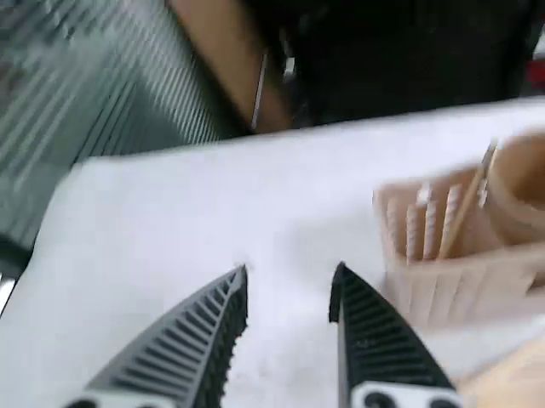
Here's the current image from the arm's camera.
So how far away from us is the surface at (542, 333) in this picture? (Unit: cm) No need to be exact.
Looks like 33 centimeters.
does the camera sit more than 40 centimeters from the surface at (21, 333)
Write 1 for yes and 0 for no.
1
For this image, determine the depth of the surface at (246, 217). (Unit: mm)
Around 494 millimeters.
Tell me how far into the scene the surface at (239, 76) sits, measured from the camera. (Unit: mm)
1224 millimeters, roughly.
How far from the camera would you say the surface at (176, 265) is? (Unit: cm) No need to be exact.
The surface at (176, 265) sits about 49 centimeters away.
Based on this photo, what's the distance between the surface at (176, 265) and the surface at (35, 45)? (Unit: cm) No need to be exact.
About 51 centimeters.
